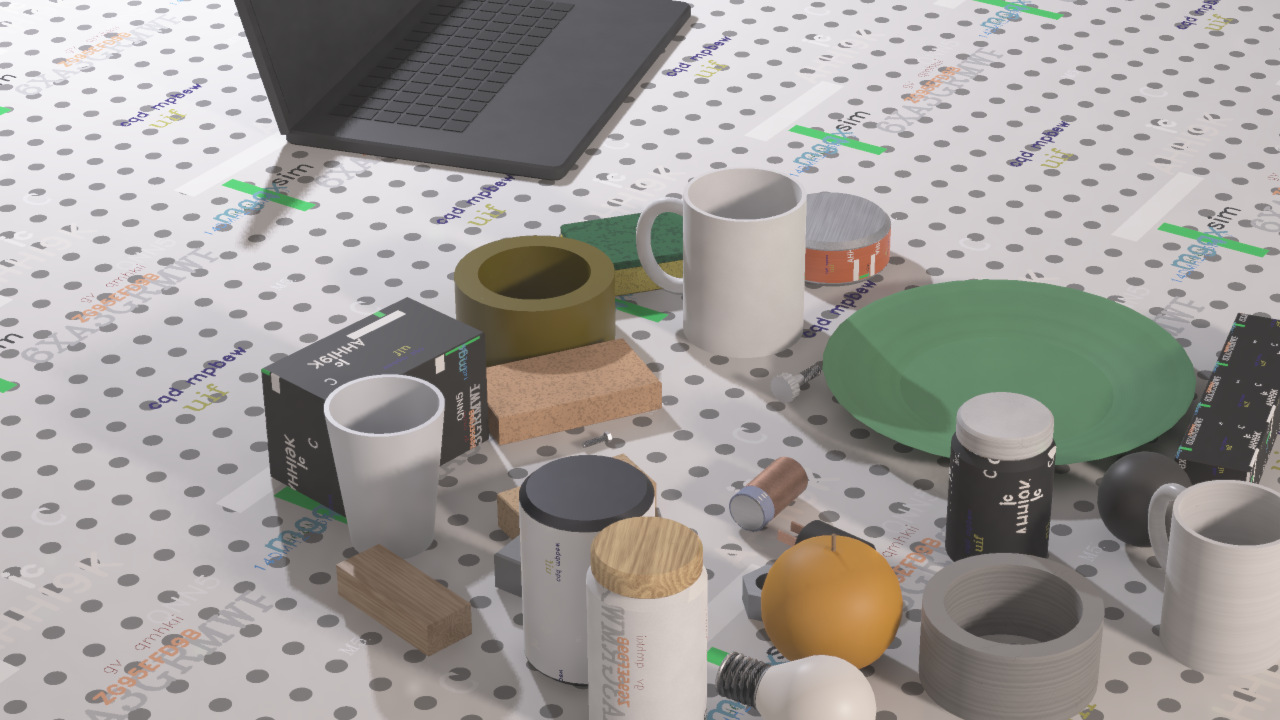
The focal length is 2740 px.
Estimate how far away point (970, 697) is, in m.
1.480
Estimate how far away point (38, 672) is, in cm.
153.2
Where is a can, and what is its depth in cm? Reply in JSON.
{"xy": [844, 239], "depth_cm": 190.1}
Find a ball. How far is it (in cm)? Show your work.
Pixel: (1135, 494)
Edges: (1112, 533), (1163, 456)
Size in the image = sqrt((1163 - 1112)**2 + (533 - 456)**2) = 92 px
True size ~ 5.5 cm
Distance from the camera = focal length * true size / size in the image = 2740 * 5.5 / 92 = 163.8 cm
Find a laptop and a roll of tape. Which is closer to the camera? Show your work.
Laptop: at (455, 75), depth ~ 219.9 cm
Roll of tape: at (1016, 610), depth ~ 154.7 cm
Comparison: 154.7 < 219.9
Answer: roll of tape
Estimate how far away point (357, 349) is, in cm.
168.5
